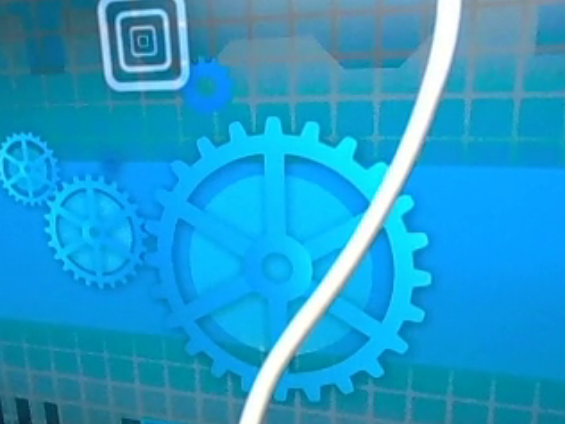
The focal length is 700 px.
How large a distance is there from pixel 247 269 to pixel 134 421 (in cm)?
24.5

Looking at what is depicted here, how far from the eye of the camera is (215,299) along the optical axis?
2.360 feet

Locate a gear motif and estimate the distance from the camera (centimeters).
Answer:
[274,269], 69.1 centimeters

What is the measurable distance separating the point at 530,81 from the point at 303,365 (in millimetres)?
335

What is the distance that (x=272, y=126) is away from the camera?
658 millimetres

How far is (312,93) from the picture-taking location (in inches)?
25.23

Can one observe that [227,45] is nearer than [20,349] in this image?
Yes

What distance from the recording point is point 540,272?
621 mm

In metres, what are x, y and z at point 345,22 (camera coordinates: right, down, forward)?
(0.052, -0.159, 0.618)

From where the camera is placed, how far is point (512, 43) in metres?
0.588

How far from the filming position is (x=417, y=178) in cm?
63.4

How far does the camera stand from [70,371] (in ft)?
2.609

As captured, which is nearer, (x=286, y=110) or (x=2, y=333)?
(x=286, y=110)

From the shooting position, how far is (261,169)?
2.200 ft

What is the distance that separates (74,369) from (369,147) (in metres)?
0.430

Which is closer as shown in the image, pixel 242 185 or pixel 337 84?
pixel 337 84

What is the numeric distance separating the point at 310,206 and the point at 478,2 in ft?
0.718

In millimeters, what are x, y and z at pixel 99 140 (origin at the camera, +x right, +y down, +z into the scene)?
(-189, -73, 715)
